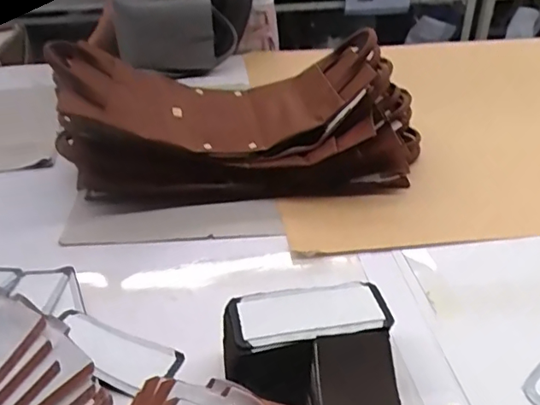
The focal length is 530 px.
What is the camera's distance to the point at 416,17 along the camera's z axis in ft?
7.539

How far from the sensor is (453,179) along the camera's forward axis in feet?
2.913

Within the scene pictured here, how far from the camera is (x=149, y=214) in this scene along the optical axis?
0.863 metres

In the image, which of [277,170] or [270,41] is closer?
[277,170]

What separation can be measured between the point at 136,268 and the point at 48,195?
0.220 m

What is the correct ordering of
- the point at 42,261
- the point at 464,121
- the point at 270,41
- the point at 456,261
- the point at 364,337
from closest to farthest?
the point at 364,337
the point at 456,261
the point at 42,261
the point at 464,121
the point at 270,41

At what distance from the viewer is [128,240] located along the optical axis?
2.684 ft

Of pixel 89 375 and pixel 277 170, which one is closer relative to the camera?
pixel 89 375

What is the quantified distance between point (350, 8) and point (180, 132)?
1.261 m

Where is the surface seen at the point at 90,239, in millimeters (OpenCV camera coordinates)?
(-275, 57, 813)

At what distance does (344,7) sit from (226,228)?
148.2 cm

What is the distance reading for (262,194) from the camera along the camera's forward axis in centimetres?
88.9

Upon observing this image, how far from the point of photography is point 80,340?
64.0 centimetres

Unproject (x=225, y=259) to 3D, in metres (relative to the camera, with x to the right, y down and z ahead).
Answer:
(-0.067, 0.087, 0.809)

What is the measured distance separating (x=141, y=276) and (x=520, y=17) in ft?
7.333

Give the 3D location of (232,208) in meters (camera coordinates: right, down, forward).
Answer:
(-0.063, 0.009, 0.892)

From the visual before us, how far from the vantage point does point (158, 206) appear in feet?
2.884

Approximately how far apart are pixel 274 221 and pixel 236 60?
582mm

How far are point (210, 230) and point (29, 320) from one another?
32.9cm

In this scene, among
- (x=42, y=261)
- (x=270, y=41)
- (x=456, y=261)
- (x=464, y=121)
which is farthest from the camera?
(x=270, y=41)

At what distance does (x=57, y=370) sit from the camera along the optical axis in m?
0.546

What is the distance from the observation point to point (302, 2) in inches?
72.45
